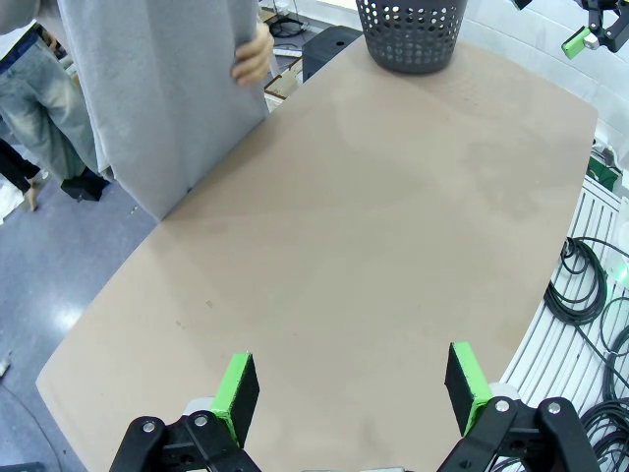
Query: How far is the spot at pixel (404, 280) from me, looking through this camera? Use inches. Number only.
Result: 19.5
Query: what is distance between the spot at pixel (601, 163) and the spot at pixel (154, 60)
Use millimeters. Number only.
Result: 1836
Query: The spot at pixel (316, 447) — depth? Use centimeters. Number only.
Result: 40.8
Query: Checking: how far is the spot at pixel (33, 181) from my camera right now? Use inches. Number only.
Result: 75.1
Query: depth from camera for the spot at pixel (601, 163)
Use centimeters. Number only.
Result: 127.9
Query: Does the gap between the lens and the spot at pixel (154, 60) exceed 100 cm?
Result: no
